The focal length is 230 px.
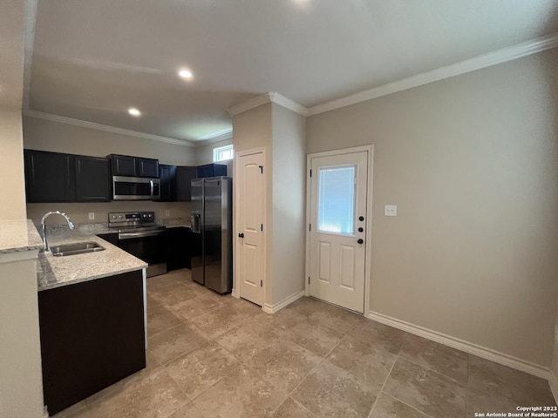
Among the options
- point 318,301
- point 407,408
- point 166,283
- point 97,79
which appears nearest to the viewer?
point 407,408

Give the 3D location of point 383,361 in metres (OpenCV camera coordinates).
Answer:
(0.94, 1.38, 2.06)

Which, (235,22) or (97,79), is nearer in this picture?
(235,22)

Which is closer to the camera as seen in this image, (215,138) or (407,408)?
(407,408)

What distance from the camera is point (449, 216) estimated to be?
2277 millimetres

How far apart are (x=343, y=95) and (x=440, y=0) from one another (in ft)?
4.52

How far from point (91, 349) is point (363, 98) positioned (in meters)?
3.54

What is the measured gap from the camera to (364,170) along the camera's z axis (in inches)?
110

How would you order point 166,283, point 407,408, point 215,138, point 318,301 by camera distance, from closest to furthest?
point 407,408, point 318,301, point 166,283, point 215,138

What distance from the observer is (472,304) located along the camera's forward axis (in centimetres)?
219

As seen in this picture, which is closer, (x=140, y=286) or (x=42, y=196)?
(x=140, y=286)

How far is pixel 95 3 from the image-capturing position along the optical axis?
1483mm

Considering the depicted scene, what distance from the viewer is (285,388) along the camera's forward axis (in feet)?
5.81

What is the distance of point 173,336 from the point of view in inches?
95.0

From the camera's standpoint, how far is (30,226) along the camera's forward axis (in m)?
2.12

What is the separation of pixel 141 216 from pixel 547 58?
19.0ft

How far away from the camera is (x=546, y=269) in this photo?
187 cm

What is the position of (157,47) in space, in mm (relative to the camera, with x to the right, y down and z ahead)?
(-1028, -1367, 1934)

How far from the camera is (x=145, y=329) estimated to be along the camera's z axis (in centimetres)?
195

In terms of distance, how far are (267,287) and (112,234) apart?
2.75m

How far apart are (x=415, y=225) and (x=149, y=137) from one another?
16.2 ft

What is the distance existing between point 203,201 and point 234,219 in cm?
67

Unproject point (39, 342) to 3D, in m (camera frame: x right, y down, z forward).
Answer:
(-1.48, 0.83, 1.41)
